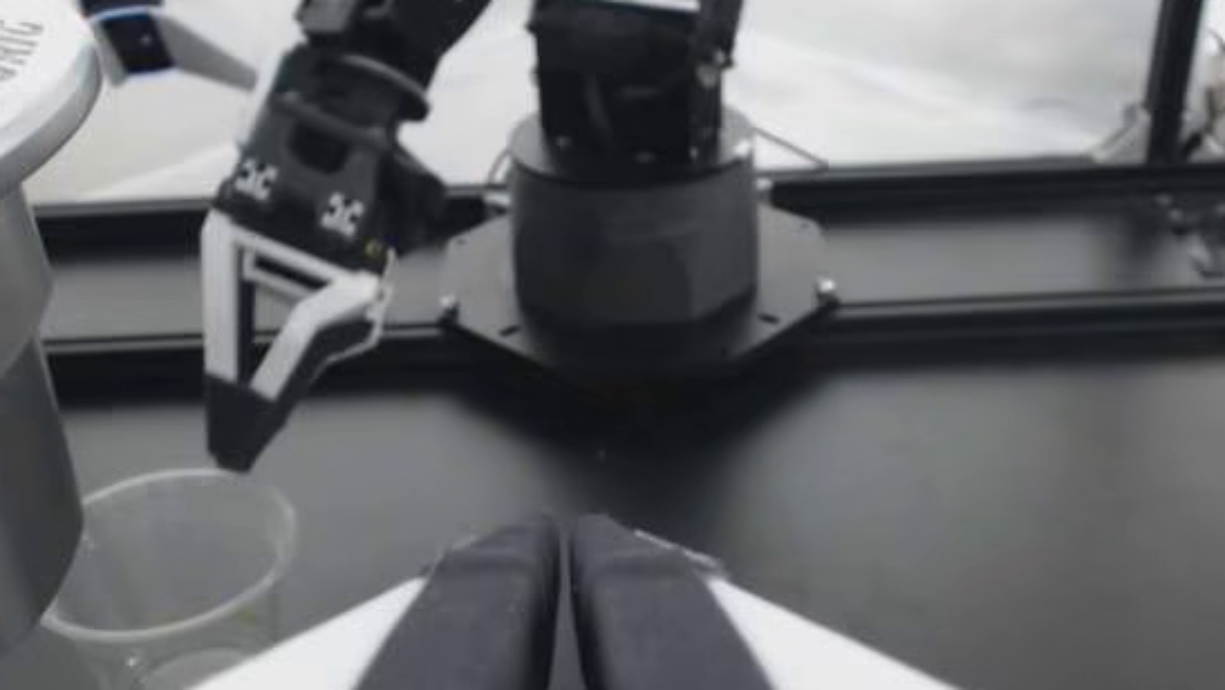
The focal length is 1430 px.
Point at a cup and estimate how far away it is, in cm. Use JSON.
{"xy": [166, 603], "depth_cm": 55.0}
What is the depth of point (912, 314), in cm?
68.5
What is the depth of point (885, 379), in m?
0.664
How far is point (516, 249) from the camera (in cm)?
69.0
